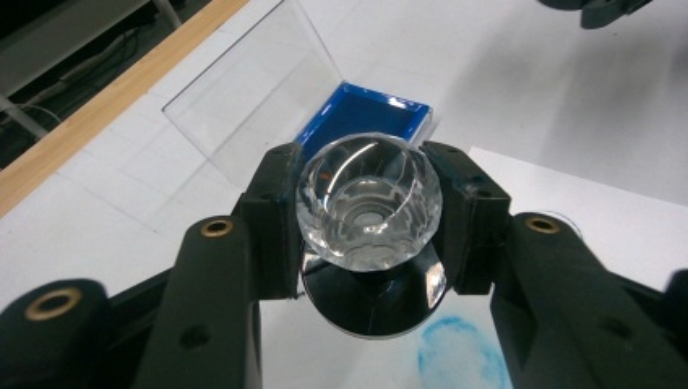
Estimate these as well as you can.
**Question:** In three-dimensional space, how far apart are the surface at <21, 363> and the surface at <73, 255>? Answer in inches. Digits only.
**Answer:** 11.3

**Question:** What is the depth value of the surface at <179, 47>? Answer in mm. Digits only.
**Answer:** 454

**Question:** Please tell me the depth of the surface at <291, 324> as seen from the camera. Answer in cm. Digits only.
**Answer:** 22.0

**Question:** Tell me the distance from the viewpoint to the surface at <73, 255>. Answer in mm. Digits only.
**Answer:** 277

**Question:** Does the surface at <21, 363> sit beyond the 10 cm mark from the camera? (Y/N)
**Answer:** N

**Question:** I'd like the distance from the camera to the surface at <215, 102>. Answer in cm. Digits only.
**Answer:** 24.0

